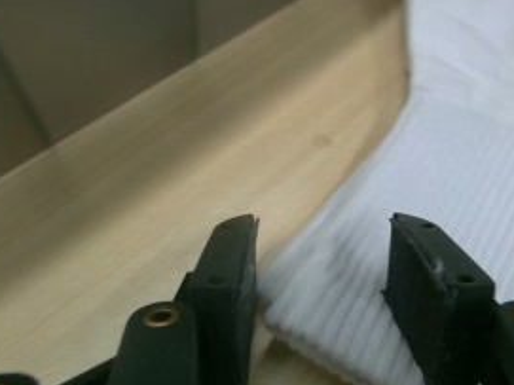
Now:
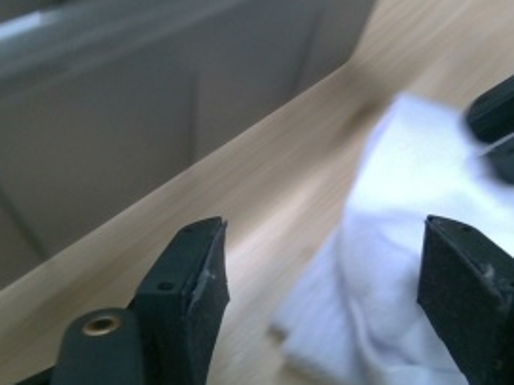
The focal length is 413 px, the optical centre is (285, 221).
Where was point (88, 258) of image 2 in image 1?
[91, 147]
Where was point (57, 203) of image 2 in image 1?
[55, 72]
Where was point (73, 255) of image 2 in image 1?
[76, 143]
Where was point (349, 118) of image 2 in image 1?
[357, 20]
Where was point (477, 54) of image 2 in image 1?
out of view
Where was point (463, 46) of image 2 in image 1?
out of view
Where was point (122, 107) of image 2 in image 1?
out of view
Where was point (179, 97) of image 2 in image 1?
out of view
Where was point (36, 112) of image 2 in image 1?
out of view
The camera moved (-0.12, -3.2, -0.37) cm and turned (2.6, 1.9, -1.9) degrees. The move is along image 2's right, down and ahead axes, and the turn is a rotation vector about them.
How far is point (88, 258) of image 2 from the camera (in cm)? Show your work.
Match in image 1: (91, 147)
Lens distortion: small
Corrected for the turn = (91, 147) rotated by (-2.6, -1.9, 1.9) degrees = (78, 159)
Disparity in y = 159 - 258 = -99 px
Pixels from centre = 159 - 221 = -62 px
Depth = (focal length * move down - pixels from centre * move ahead) / disparity = (413 * (-3.2) - (-62) * (-0.37)) / (-99) = (-1321.6 - 22.94) / (-99) = -1344.54 / (-99) = 13.6 cm
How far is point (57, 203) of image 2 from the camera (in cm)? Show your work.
Match in image 1: (55, 72)
Lens distortion: small
Corrected for the turn = (55, 72) rotated by (-2.6, -1.9, 1.9) degrees = (45, 83)
Disparity in y = 83 - 203 = -120 px
Pixels from centre = 83 - 221 = -138 px
Depth = (focal length * move down - pixels from centre * move ahead) / disparity = (413 * (-3.2) - (-138) * (-0.37)) / (-120) = (-1321.6 - 51.06) / (-120) = -1372.66 / (-120) = 11.4 cm
